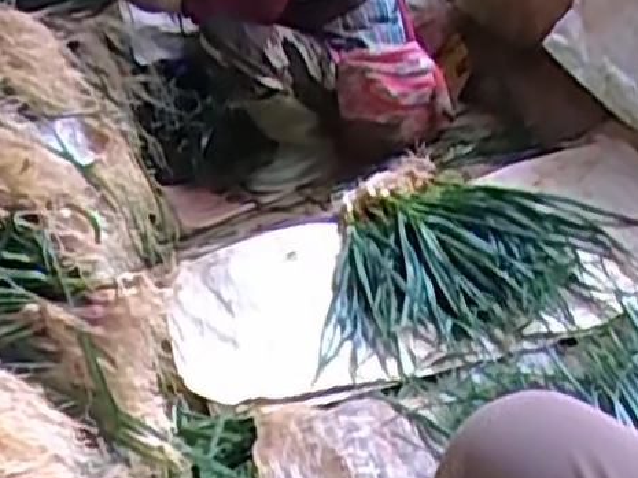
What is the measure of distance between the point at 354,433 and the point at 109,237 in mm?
344

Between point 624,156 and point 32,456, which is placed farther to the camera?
point 624,156

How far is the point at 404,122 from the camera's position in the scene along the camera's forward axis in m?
2.056

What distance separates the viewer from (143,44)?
2.322 metres

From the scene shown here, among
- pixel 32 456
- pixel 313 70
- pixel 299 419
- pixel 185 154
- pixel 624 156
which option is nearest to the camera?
pixel 32 456

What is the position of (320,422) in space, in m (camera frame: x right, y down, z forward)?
(0.002, 0.206, 1.093)

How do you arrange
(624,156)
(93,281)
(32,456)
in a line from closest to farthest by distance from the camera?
(32,456) < (93,281) < (624,156)

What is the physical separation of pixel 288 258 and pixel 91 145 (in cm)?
40.3

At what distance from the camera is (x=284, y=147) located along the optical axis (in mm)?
2076

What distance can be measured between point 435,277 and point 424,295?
41 millimetres

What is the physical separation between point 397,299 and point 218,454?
447 mm

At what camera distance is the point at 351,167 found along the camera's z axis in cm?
203.5

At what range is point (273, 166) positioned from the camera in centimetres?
209.7

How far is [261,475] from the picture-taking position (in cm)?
101.4

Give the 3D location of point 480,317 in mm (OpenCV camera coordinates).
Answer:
(230, 111, 1386)

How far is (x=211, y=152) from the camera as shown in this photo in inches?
88.26

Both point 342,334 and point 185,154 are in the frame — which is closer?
point 342,334

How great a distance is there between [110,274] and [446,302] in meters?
0.605

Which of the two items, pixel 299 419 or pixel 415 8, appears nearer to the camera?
pixel 299 419

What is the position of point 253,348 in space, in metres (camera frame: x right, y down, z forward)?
(-0.099, 0.165, 1.466)

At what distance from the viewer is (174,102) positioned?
2.321 metres

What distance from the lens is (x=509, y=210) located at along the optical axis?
1630mm

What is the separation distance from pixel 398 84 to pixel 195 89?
2.015 ft
